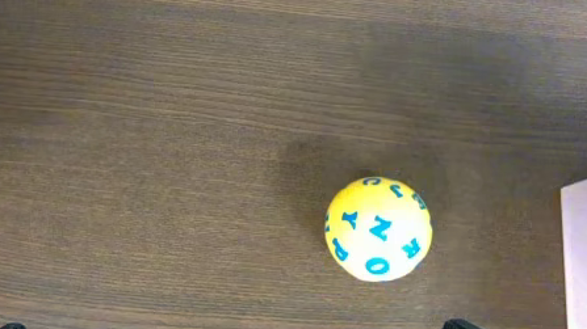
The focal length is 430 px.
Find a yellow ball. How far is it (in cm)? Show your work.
Position in the image: (378, 231)
Edges: (325, 229), (431, 229)
Size in pixels = 431 - 325 = 106 px
True size ≈ 6.2 cm
Distance = focal length · true size / size in pixels = 430 · 6.2 / 106 = 25.2 cm
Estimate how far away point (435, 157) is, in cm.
32.2
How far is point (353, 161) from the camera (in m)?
0.321
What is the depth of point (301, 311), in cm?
29.6
